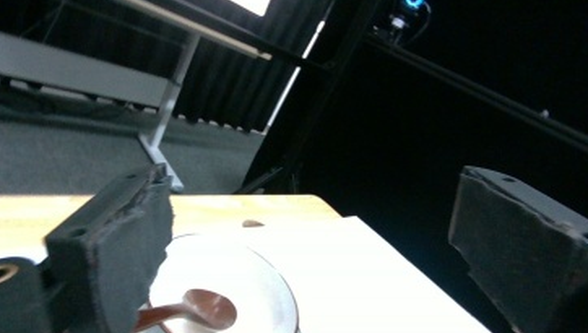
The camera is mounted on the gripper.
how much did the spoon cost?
Can't tell from a photo.

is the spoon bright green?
No, it's brown.

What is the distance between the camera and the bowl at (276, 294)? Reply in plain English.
From the viewpoint of this photo, the bowl at (276, 294) is 10.9 in away.

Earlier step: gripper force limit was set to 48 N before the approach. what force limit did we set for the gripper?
The gripper force limit was set to 48 N.

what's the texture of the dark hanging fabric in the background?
It hangs in vertical folds, like a pleated curtain.

